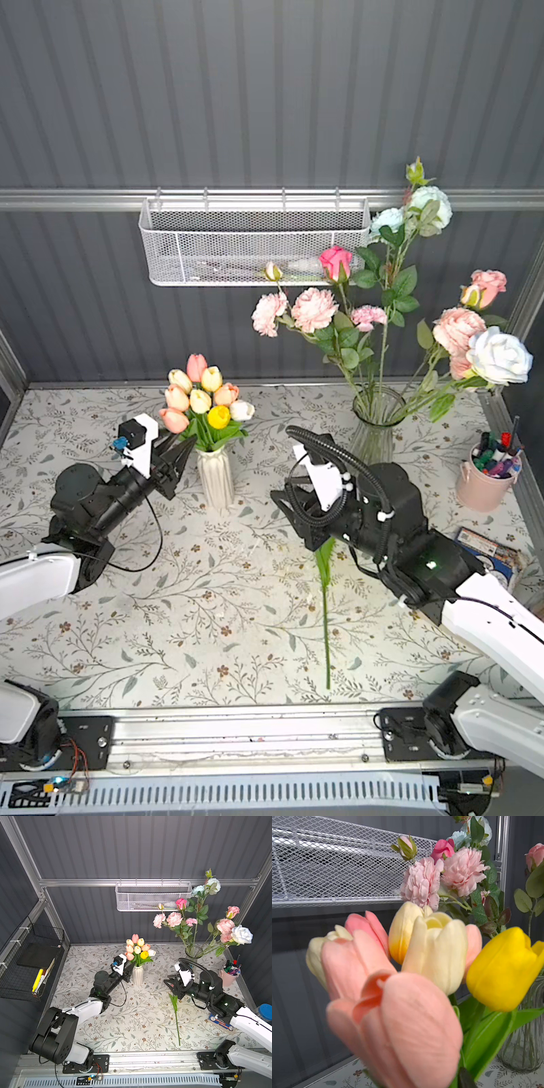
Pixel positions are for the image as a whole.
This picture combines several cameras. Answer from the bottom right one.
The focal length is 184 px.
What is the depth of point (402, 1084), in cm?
5.8
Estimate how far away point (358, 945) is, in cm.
8.4
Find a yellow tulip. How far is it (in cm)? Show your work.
Position in the image: (505, 967)
Opposite edges: (480, 952), (531, 984)
Size in the image = √((531 − 480)² + (984 − 952)²) = 60 px
Physical size ≈ 3.2 cm
Depth = focal length × physical size ÷ size in the image = 184 × 3.2 ÷ 60 = 9.8 cm
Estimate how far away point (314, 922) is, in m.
0.385
